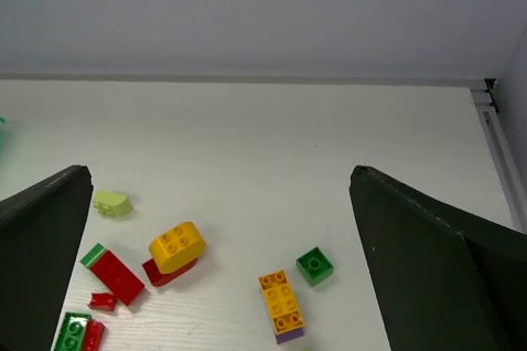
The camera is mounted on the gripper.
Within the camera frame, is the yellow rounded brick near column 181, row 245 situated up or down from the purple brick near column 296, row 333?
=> up
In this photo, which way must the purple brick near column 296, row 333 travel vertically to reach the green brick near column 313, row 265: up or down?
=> up
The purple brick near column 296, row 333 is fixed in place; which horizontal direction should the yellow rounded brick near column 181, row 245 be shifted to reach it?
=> right
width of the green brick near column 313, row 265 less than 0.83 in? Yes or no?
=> No
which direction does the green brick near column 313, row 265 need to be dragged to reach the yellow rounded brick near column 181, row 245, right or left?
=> left
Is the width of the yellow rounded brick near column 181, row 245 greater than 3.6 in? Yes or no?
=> No
